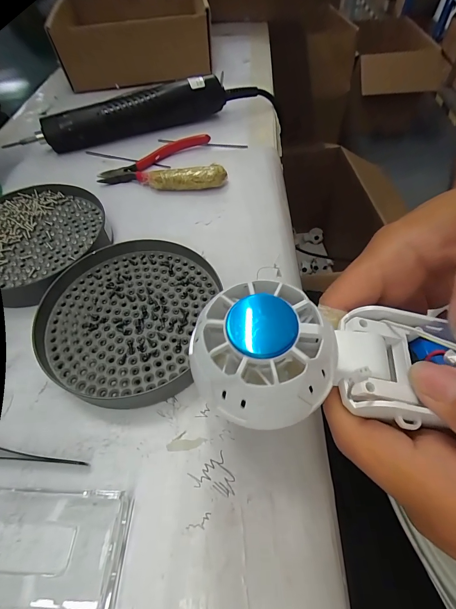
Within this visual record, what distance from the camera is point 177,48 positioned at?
44.8 centimetres

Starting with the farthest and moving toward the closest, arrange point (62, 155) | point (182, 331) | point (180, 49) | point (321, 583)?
point (180, 49), point (62, 155), point (182, 331), point (321, 583)

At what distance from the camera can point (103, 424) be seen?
165mm

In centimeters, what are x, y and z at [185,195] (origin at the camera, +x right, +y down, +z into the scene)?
(-4.0, -10.1, 27.9)

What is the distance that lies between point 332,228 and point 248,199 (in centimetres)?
114.6

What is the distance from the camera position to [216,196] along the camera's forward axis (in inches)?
10.79

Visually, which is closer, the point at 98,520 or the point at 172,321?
the point at 98,520

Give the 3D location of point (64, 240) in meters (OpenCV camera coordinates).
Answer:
(-0.128, -0.050, 0.234)

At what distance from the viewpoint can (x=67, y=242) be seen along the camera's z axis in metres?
0.232

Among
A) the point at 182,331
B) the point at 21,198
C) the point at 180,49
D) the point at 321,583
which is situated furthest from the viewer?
the point at 180,49

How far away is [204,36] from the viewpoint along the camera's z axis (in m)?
0.423

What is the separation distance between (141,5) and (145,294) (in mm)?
566

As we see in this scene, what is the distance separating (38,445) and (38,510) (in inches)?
1.20

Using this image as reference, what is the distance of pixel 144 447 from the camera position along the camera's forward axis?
0.158 m

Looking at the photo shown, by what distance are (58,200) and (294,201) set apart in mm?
1023

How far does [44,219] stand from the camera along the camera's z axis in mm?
248

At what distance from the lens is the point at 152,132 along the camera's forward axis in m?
0.346

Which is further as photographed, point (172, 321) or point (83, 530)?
point (172, 321)

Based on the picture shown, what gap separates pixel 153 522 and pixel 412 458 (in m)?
0.115

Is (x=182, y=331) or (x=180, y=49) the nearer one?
(x=182, y=331)

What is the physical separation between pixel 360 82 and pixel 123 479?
204.3 cm

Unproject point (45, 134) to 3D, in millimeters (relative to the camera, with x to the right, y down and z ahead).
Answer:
(-186, -173, 305)

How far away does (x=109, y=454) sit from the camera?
6.16 inches
